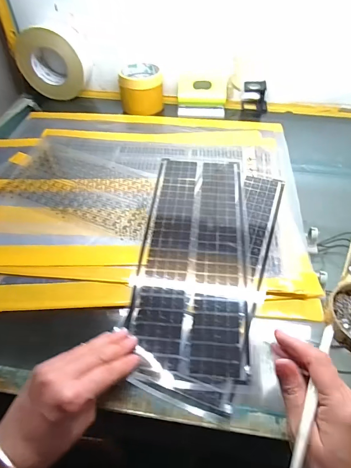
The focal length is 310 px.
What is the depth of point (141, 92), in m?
0.633
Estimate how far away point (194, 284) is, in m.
0.428
